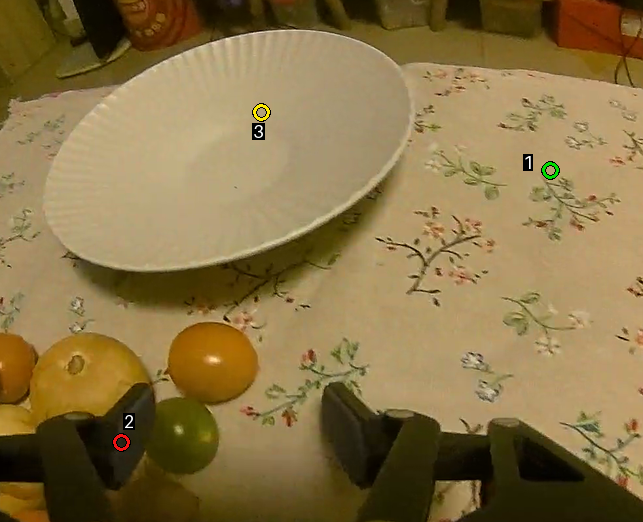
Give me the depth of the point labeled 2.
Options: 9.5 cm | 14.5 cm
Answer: 9.5 cm
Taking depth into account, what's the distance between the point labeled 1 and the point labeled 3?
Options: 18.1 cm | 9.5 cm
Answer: 18.1 cm
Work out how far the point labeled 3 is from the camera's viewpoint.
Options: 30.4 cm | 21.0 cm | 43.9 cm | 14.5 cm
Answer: 30.4 cm
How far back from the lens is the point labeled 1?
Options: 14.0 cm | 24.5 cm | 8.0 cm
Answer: 24.5 cm
